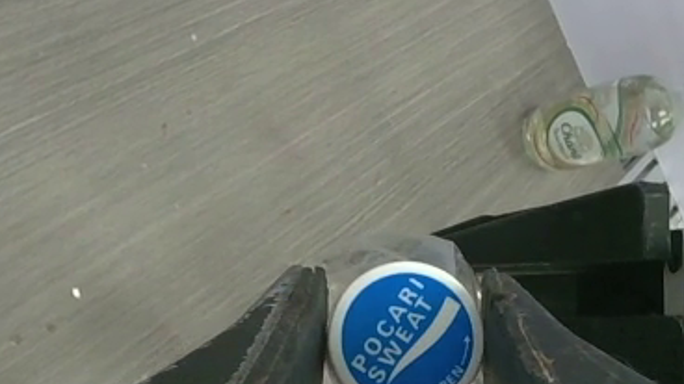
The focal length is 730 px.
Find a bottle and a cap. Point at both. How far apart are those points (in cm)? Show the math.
Bottle: pixel (621, 119), depth ≈ 58.2 cm
Cap: pixel (406, 327), depth ≈ 13.3 cm
Gap in the image plane ≈ 18.5 cm
Depth gap = 58.2 - 13.3 = 44.9 cm
Total distance = sqrt(gap in the image plane^2 + depth gap^2) = sqrt(18.5^2 + 44.9^2) = 48.6 cm
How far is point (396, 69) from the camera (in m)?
0.57
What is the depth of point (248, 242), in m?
0.46
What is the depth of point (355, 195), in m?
0.52
